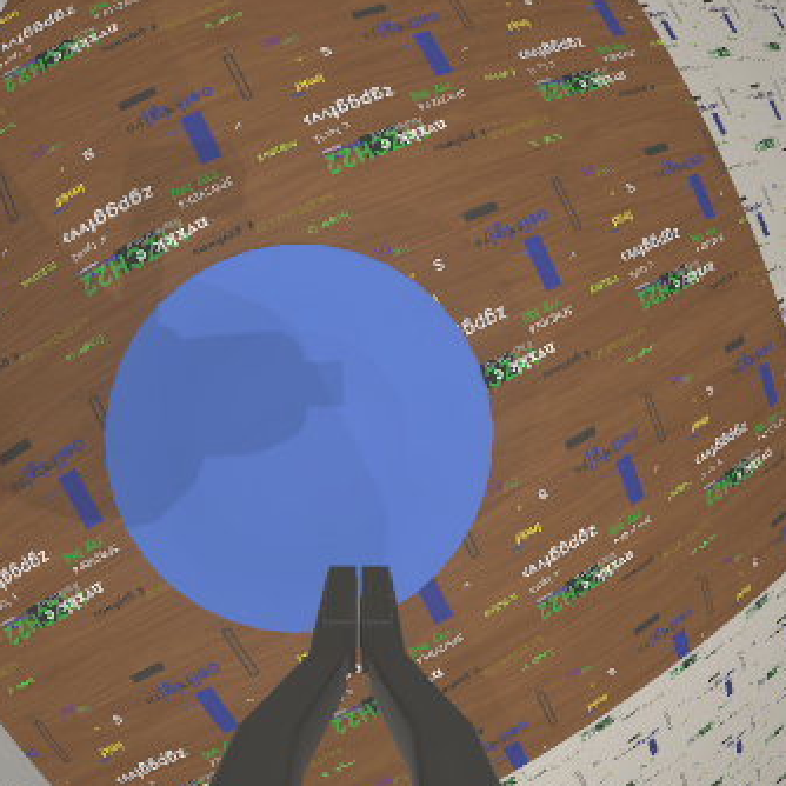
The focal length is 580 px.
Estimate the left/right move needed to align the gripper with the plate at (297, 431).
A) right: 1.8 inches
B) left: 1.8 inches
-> B
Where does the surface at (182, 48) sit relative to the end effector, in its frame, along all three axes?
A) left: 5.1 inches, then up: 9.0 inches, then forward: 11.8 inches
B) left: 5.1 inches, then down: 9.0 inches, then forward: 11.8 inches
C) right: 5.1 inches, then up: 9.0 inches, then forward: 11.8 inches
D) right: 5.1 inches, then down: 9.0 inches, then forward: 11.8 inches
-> A
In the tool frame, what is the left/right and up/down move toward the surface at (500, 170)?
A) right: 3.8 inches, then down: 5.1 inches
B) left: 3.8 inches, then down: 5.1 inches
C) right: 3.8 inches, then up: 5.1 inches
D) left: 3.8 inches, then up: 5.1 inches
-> C
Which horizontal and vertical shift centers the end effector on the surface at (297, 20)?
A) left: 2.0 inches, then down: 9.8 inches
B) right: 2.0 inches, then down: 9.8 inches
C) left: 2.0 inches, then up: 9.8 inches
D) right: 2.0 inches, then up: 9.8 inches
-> C
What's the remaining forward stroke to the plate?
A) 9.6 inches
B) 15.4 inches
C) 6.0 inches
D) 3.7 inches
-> A
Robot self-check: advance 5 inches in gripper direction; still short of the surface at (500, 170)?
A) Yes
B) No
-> A
